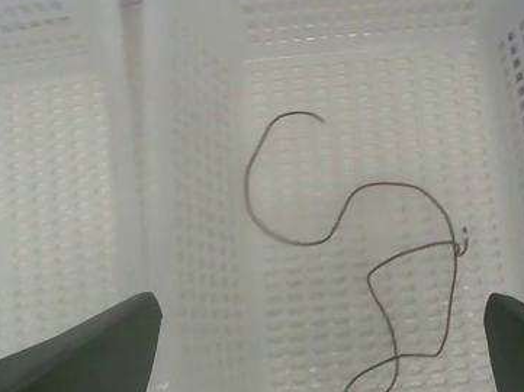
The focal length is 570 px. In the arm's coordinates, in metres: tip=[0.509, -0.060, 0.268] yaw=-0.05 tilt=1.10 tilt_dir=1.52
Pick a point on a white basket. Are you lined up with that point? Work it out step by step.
White basket: at (439, 26)
Where the gripper would land if it went straight down: (331, 349)
Error right in the picture ≈ 0.086 m
Error up in the picture ≈ 0.253 m
Picture right, in the arm's axes = (cos(yaw), sin(yaw)) = (cos(-0.05), sin(-0.05)) = (0.999, -0.050)
Picture up, in the arm's axes = (-sin(yaw), cos(yaw)) = (0.050, 0.999)
Move = error right × picture right + error up × picture up = 0.086 × (0.999, -0.050) + 0.253 × (0.050, 0.999) = (0.099, 0.248) m
Goal = tip + move = (0.509, -0.060) + (0.099, 0.248) = (0.608, 0.188) m
Distance to move = √(0.099² + 0.248²) = 0.267 m
Lined up (within 0.02 m)? 0.267 ≥ 0.02, so no
